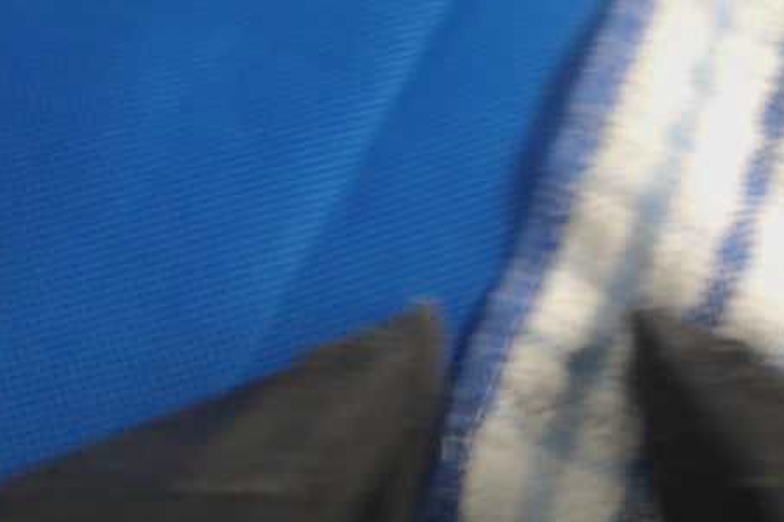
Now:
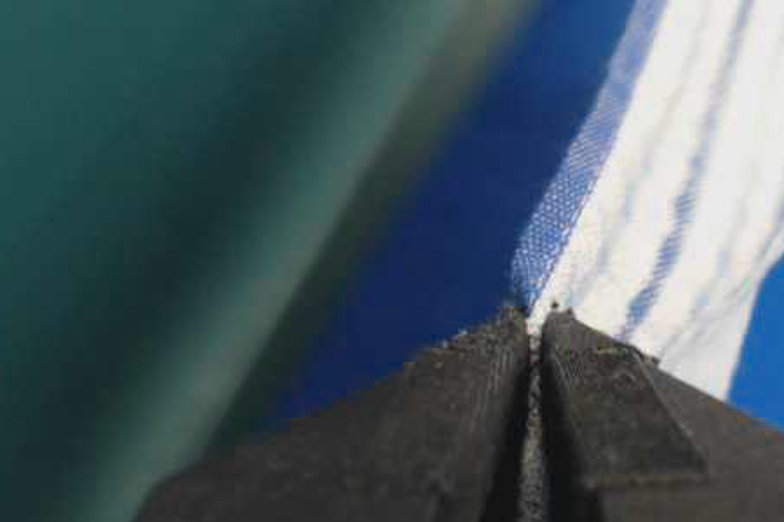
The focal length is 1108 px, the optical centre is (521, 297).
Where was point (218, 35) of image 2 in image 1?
out of view
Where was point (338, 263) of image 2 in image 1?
out of view
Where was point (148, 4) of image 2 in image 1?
out of view
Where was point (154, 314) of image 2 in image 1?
out of view
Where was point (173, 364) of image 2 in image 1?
out of view
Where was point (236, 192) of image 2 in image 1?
out of view
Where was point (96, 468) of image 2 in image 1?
out of view
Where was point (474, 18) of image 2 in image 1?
out of view
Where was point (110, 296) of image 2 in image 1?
out of view
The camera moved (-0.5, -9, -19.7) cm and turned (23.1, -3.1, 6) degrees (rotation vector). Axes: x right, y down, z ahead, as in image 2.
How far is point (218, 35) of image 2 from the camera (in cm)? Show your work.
In image 1: out of view, so can't triangulate
Depth by eye ≈ 45.4 cm
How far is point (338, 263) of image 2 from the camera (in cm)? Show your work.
In image 1: out of view, so can't triangulate
Depth by eye ≈ 45.8 cm
